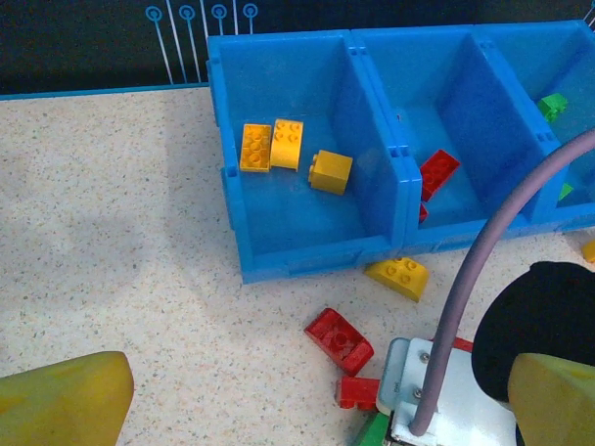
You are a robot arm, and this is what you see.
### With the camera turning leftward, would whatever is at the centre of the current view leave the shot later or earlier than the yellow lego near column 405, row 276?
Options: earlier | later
later

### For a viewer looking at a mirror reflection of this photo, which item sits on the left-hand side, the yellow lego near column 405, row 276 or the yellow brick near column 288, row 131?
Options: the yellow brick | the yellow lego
the yellow lego

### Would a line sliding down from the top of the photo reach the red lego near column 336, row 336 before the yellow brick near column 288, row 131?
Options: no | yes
no

